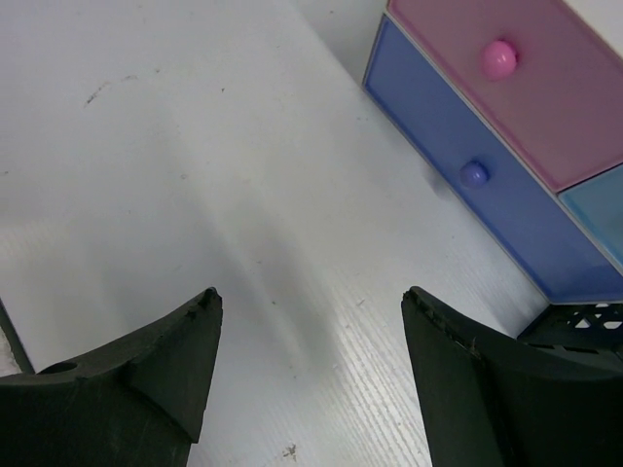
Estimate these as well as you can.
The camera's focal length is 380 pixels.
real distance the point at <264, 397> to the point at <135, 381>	19.6 cm
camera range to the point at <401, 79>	26.1 cm
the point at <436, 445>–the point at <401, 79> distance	22.7 cm
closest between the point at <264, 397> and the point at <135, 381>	The point at <135, 381>
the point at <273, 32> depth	31.4 cm
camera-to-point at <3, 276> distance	26.0 cm
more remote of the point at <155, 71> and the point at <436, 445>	The point at <155, 71>
